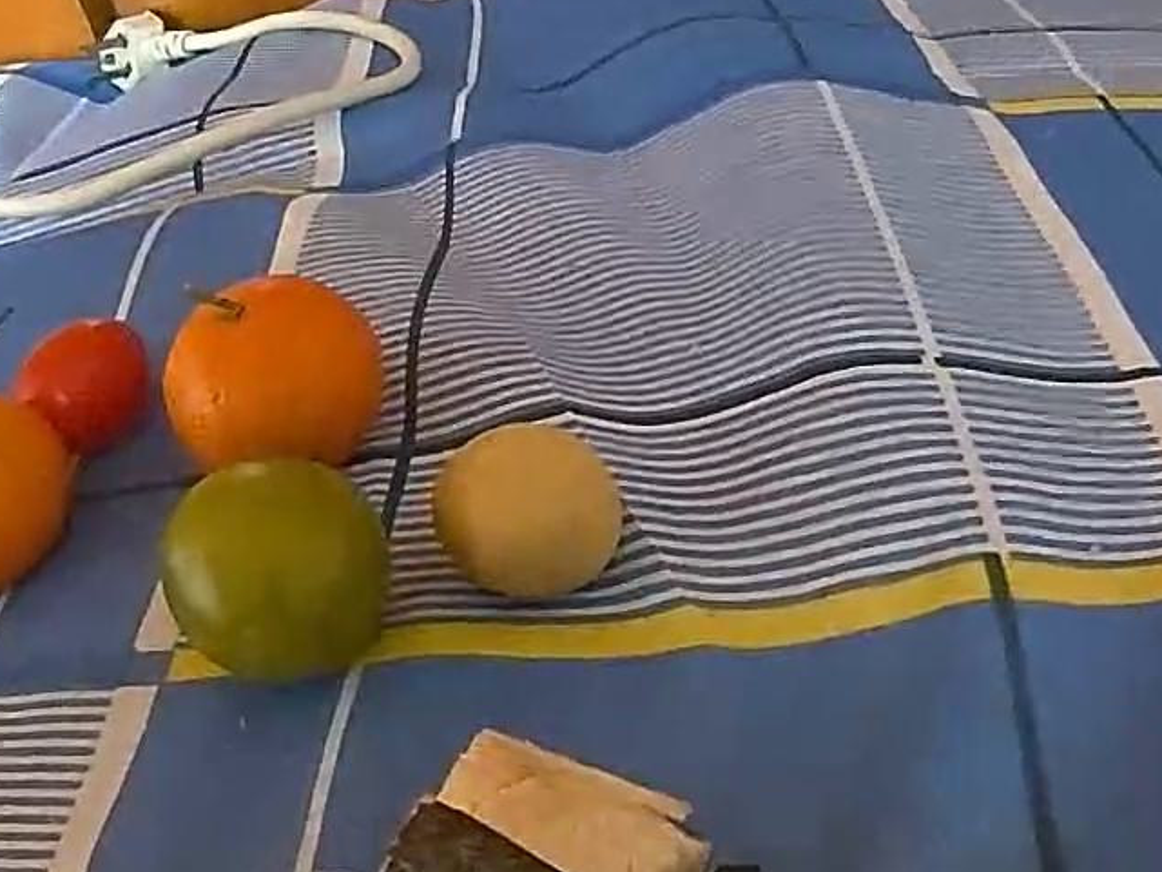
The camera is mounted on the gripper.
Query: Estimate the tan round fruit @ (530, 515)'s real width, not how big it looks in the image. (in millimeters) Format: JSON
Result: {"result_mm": 25}
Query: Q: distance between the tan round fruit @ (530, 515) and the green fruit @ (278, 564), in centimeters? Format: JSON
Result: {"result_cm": 3}
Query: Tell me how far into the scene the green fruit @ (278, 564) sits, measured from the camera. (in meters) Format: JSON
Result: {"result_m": 0.15}
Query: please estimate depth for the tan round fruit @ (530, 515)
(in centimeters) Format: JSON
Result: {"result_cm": 15}
